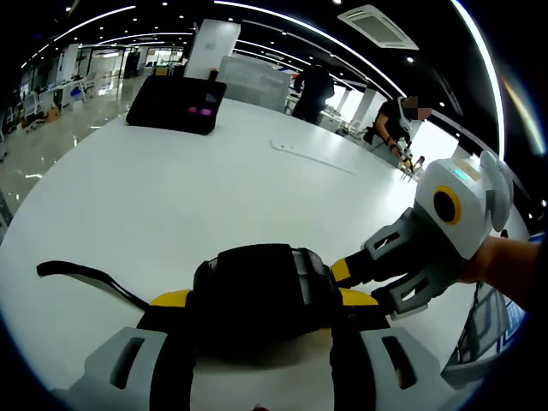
> Determine the distance from pixel (292, 150) to pixel (165, 137). Measure in cm. Use a full sentence.
Between pixel (292, 150) and pixel (165, 137), the distance is 33.3 cm.
> In three-dimensional space, how far apart are pixel (205, 226) and pixel (139, 304) in cm? Use a full sentence.
The actual distance between pixel (205, 226) and pixel (139, 304) is close to 11.5 cm.
> Checking: how far is pixel (205, 226) from my camera right now in cm? Use a full sentence.
The depth at pixel (205, 226) is 19.7 cm.
